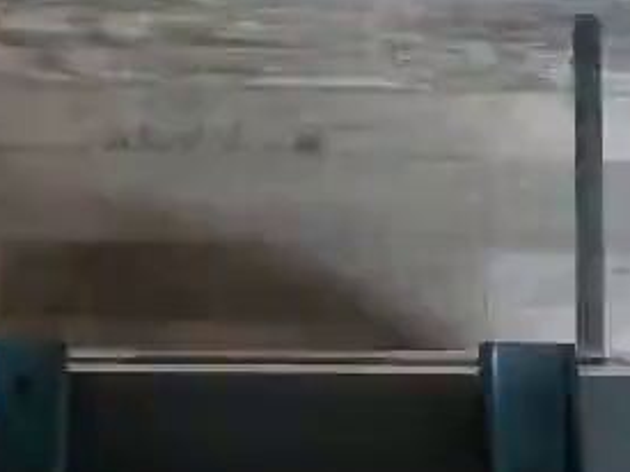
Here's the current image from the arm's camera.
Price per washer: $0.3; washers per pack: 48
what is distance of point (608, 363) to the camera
724 mm
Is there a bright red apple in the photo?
No, there isn't
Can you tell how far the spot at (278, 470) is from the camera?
673 mm
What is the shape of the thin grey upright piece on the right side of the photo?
Long, narrow and straight
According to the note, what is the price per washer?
$0.3
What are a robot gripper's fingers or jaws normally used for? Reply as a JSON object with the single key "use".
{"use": "gripping and holding objects"}
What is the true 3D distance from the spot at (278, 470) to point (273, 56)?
397 mm
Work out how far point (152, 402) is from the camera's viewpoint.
667 mm
